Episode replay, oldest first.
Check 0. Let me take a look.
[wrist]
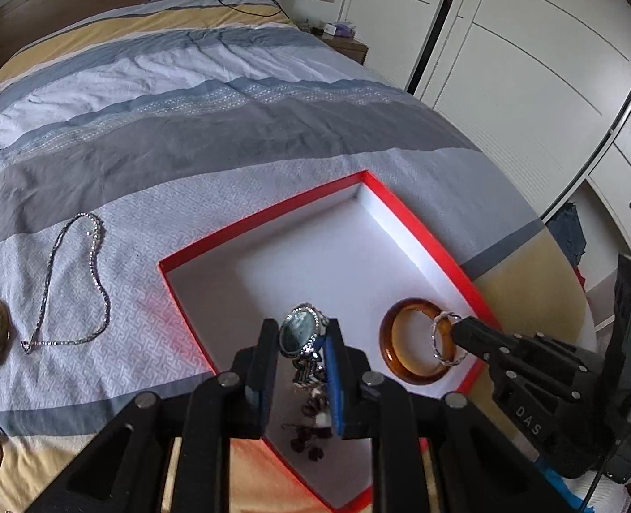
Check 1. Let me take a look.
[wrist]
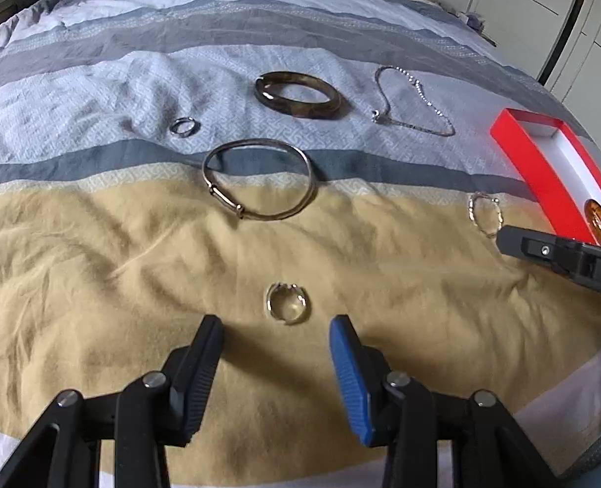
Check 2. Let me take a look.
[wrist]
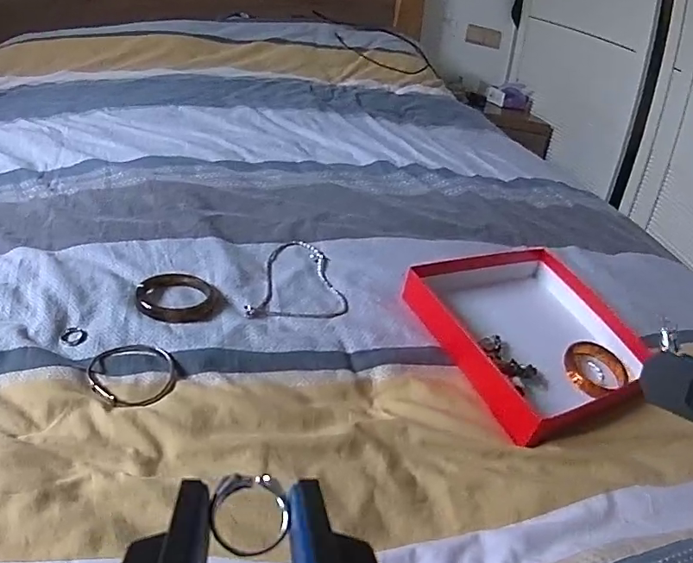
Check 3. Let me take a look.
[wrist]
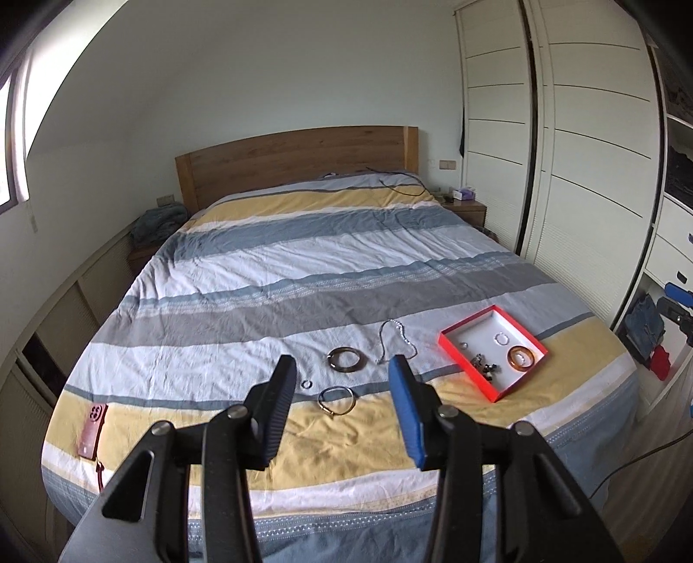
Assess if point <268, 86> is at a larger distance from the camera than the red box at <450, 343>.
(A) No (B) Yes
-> (B) Yes
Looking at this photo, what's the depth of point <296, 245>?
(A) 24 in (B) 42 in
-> (B) 42 in
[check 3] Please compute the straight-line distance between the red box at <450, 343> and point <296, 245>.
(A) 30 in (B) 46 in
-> (A) 30 in
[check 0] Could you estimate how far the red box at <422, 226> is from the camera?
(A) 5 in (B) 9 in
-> (B) 9 in
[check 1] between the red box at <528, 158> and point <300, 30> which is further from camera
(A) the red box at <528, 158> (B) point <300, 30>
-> (B) point <300, 30>
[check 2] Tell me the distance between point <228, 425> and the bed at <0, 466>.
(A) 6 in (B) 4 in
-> (A) 6 in
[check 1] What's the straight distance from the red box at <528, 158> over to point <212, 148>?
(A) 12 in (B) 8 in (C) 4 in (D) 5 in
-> (A) 12 in
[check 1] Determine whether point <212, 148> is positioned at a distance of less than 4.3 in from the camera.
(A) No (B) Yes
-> (A) No
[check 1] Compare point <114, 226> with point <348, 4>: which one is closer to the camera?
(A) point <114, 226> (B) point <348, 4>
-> (A) point <114, 226>
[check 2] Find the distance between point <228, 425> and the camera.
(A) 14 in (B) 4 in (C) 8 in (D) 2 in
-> (A) 14 in
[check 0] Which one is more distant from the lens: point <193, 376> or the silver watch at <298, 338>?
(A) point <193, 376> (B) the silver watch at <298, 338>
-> (A) point <193, 376>
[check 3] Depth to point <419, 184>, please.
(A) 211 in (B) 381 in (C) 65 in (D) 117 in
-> (C) 65 in
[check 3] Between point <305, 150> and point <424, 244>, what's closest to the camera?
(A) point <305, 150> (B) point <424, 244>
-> (B) point <424, 244>
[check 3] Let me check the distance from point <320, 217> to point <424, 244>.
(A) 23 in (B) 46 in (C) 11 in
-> (A) 23 in
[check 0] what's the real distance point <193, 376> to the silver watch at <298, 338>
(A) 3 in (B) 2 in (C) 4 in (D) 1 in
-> (C) 4 in
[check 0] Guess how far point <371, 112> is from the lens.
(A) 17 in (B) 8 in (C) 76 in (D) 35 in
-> (A) 17 in
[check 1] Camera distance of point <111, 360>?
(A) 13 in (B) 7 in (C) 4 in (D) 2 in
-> (C) 4 in
